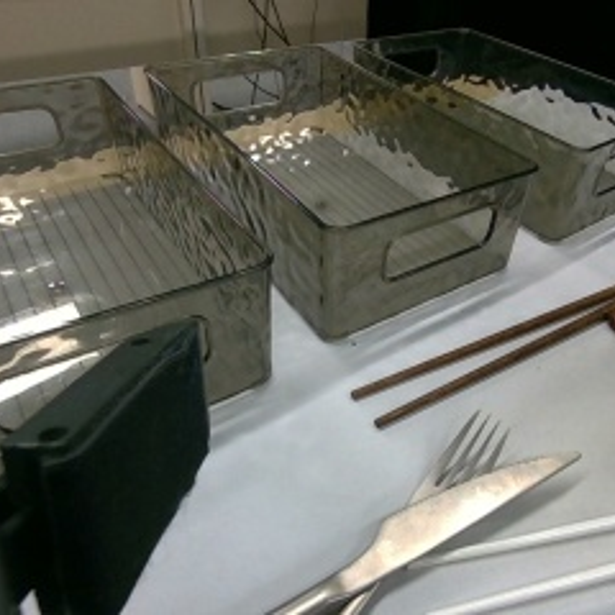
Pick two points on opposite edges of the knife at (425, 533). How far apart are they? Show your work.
Real size ≈ 1.8 cm
Edge pixels: (410, 509), (434, 548)
Size in the image = √((434 - 410)² + (548 - 509)²) = 46 px
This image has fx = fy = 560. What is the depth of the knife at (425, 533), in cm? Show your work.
Distance from the camera = focal length × real size / size in the image = 560 × 1.8 / 46 = 21.9 cm
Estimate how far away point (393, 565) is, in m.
0.214
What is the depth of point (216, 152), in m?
0.347
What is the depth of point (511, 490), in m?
0.239
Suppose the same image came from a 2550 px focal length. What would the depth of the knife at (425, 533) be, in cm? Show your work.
Distance from the camera = focal length × real size / size in the image = 2550 × 1.8 / 46 = 99.8 cm
